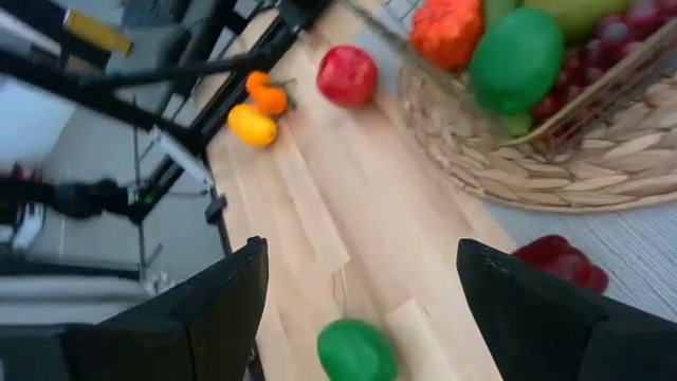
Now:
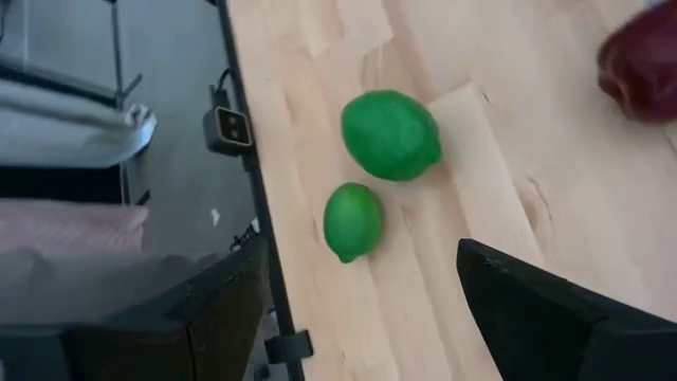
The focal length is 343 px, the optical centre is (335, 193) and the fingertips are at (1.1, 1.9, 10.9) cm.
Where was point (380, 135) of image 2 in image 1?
[346, 365]
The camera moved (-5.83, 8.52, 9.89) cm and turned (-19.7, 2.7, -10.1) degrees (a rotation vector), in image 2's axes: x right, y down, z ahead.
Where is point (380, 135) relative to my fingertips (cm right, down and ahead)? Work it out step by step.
Same point in image 1: (346, 365)
Lens distortion: small
With the camera's turn undone = (346, 365) rotated by (19.7, -2.7, 10.1) degrees = (312, 233)
Shift in y = 233 - 135 = 98 px
Pixels from centre = 233 - 193 = 40 px
Depth = (focal length * move down - pixels from centre * move ahead) / shift = (343 * 8.52 - 40 * 9.89) / 98 = (2922.36 - 395.6) / 98 = 2526.76 / 98 = 25.8 cm
Right of the camera = (x - centre x) * depth / focal length = (380 - 335) * 25.8 / 343 = 3.4 cm
Down from the camera = (y - centre y) * depth / focal length = (135 - 193) * 25.8 / 343 = -4.4 cm
From the fingertips = (right, down, depth) - fingertips = (3.4, -4.4, 25.8) - (1.1, 1.9, 10.9) = (2.3, -6.3, 14.9) cm
Between the fingers? no
